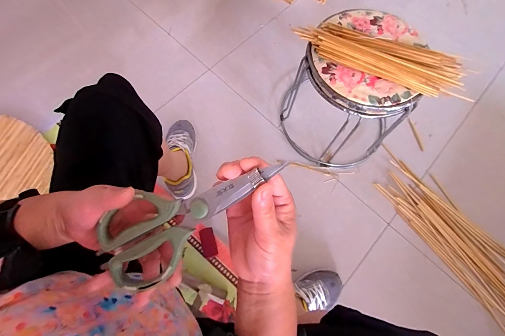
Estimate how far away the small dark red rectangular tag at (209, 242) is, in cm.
73.7
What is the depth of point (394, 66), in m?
0.56
